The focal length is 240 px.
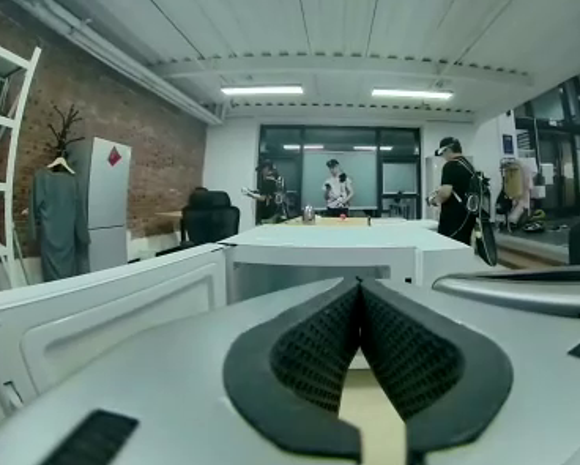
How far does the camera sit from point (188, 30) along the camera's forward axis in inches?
83.64

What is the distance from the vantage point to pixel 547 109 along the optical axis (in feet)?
9.649

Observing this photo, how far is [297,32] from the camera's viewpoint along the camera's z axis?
2046mm

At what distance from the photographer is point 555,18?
2.377 ft

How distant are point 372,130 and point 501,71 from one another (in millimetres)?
2562

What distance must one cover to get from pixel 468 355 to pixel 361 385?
1.442ft

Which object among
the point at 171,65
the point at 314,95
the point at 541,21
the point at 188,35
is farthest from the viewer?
the point at 314,95

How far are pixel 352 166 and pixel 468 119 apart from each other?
2674 millimetres

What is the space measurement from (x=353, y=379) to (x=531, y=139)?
632.1cm

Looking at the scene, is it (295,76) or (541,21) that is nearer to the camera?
(541,21)

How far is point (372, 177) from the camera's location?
4.274 metres

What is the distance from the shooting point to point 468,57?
72.92 inches

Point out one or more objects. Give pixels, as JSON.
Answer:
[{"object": "open door", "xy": [89, 316]}]

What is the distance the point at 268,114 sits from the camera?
4.377 metres

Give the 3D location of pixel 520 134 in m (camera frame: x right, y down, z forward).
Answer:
(5.042, -1.889, 3.360)

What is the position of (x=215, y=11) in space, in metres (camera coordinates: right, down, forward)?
(-0.924, -2.112, 1.797)

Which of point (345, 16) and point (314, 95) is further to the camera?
point (314, 95)

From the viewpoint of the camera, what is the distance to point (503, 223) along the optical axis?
11.505ft
